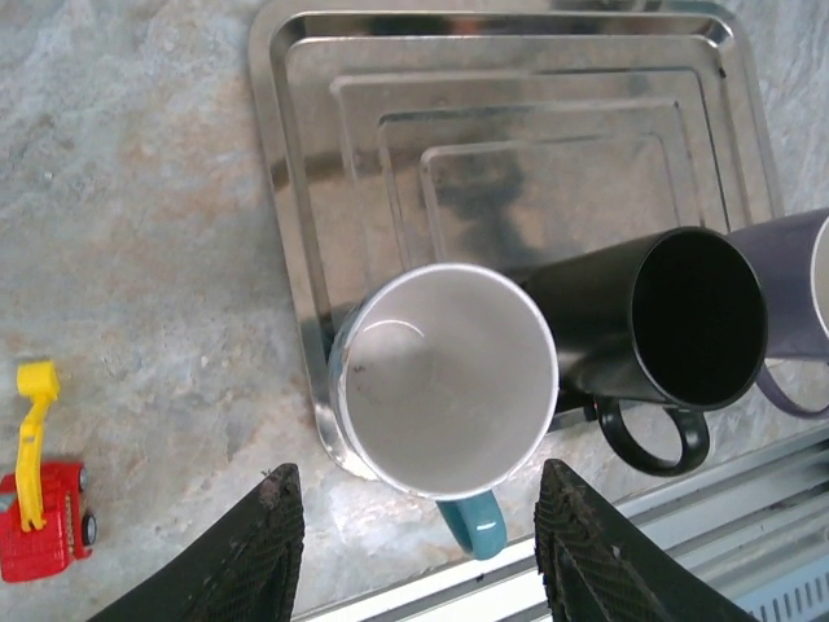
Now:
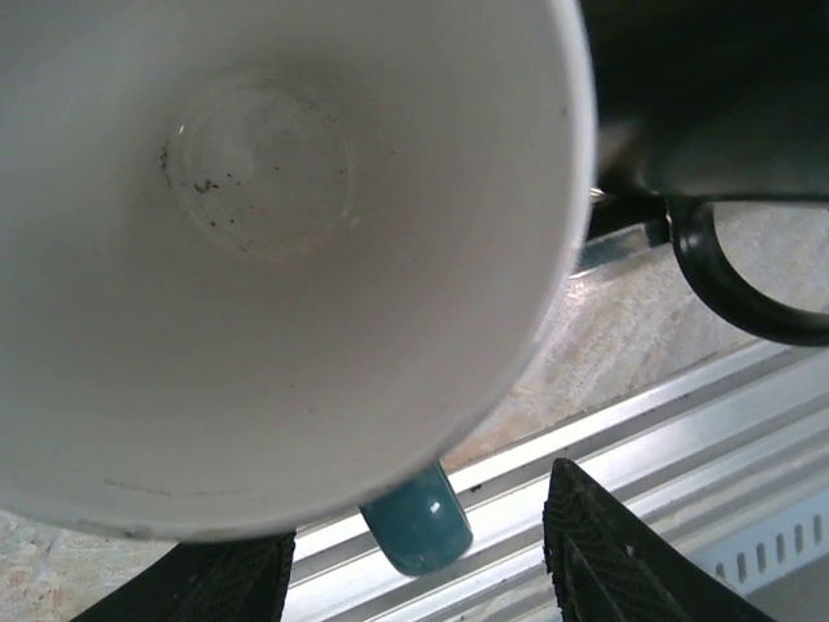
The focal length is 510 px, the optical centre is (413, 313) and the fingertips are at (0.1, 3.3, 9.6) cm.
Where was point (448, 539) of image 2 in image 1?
[491, 542]
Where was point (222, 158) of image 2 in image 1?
[369, 355]
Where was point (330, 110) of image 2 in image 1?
[427, 337]
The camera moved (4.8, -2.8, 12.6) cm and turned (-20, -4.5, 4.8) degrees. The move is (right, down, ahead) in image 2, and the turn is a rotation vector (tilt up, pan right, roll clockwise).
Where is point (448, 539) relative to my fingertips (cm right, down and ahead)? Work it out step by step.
Match in image 1: (491, 542)
Lens distortion: small
Without the rotation = (491, 542) rotated by (20, 4.5, -4.8) degrees = (535, 344)
Shift in y = 344 − 539 = -195 px
Pixels from centre = 344 − 313 = 31 px
Depth = (focal length × move down − pixels from centre × move ahead) / shift = (510 × (-2.8) − 31 × 12.6) / (-195) = (-1428 − 390.6) / (-195) = -1818.6 / (-195) = 9.3 cm
Right of the camera = (x − centre x) × depth / focal length = (448 − 413) × 9.3 / 510 = 0.6 cm
Down from the camera = (y − centre y) × depth / focal length = (539 − 313) × 9.3 / 510 = 4.1 cm
From the fingertips = (right, down, depth) − fingertips = (0.6, 4.1, 9.3) − (0.1, 3.3, 9.6) = (0.5, 0.8, -0.3) cm
Would the fingertips close on that exact spot? yes
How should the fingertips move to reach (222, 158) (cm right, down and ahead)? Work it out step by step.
Match in image 1: (369, 355)
Lens distortion: small
Without the rotation = (369, 355) rotated by (20, 4.5, -4.8) degrees = (405, 176)
Shift in x = 405 − 222 = 183 px
Pixels from centre = 405 − 413 = -8 px
Depth = (focal length × move right − pixels from centre × move ahead) / shift = (510 × 4.8 − (-8) × 12.6) / 183 = (2448 − (-100.8)) / 183 = 2548.8 / 183 = 13.9 cm
Right of the camera = (x − centre x) × depth / focal length = (222 − 413) × 13.9 / 510 = -5.2 cm
Down from the camera = (y − centre y) × depth / focal length = (158 − 313) × 13.9 / 510 = -4.2 cm
From the fingertips = (right, down, depth) − fingertips = (-5.2, -4.2, 13.9) − (0.1, 3.3, 9.6) = (-5.3, -7.5, 4.3) cm
Would the fingertips close on that exact spot? no
